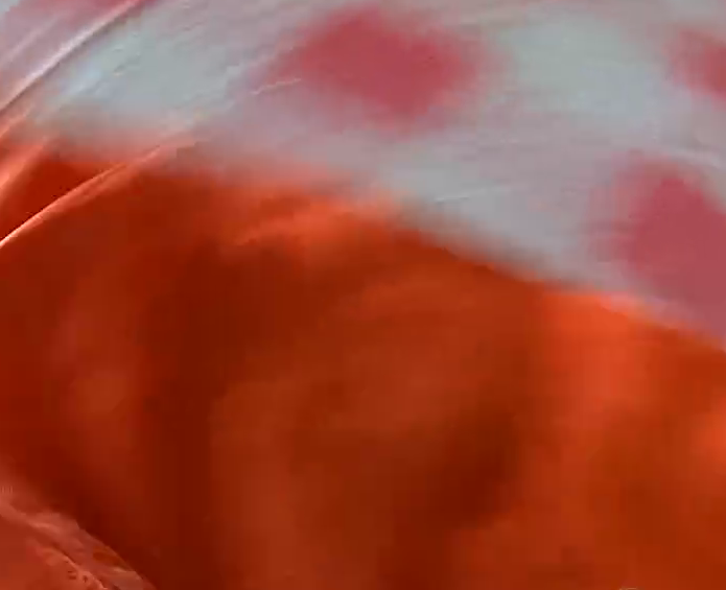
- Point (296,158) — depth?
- 19.1 centimeters
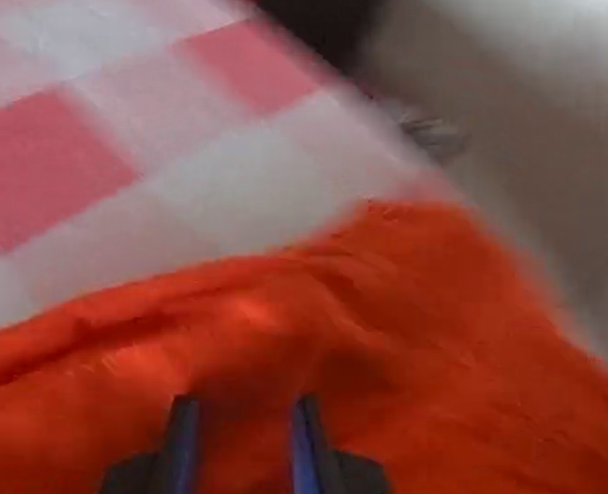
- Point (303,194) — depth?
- 20.8 centimeters
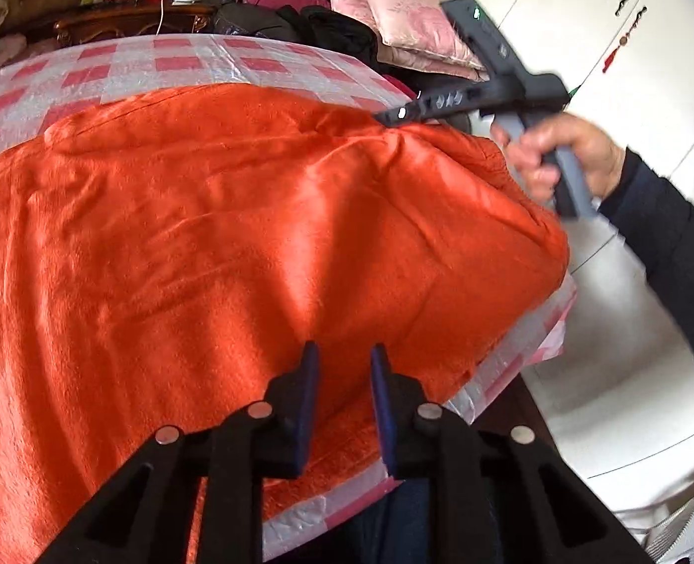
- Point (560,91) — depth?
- 15.0 centimeters
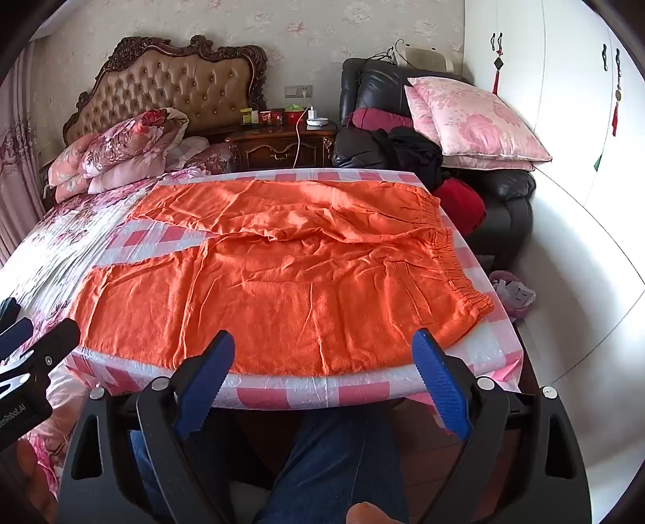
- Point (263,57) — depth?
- 110.4 centimeters
